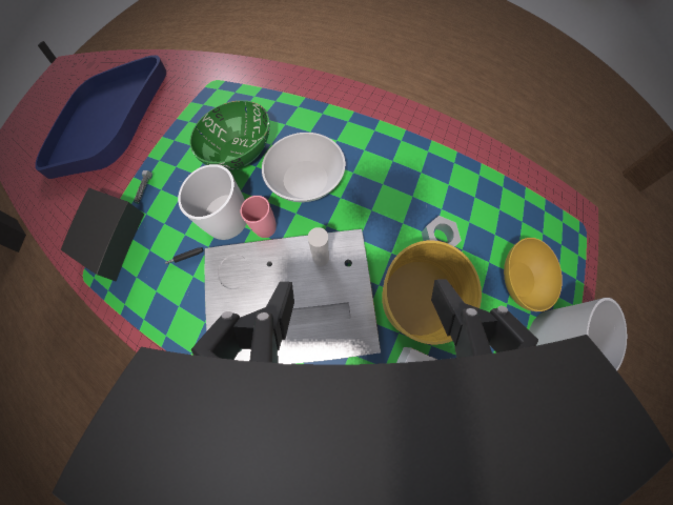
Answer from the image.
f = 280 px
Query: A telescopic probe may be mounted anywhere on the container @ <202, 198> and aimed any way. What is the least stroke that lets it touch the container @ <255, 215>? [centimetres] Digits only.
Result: 0.6
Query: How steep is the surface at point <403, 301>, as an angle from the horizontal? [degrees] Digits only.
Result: 0
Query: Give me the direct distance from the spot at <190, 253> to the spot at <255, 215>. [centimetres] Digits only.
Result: 9.1
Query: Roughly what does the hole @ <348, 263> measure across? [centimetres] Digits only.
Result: 0.8
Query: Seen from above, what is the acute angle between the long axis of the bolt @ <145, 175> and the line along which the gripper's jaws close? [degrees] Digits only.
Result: 82
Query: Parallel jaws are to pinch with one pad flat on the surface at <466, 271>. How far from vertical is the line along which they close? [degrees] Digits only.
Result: 83
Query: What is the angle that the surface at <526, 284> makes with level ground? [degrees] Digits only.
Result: 0
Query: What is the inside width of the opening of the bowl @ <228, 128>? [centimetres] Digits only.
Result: 10.2
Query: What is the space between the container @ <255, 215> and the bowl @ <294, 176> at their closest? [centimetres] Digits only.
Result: 1.4
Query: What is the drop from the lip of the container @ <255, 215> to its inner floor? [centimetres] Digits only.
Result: 4.7
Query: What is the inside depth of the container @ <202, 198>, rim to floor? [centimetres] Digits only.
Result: 6.1
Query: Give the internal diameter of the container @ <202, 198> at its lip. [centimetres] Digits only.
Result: 5.9
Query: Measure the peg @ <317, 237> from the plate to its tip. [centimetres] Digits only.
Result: 6.5
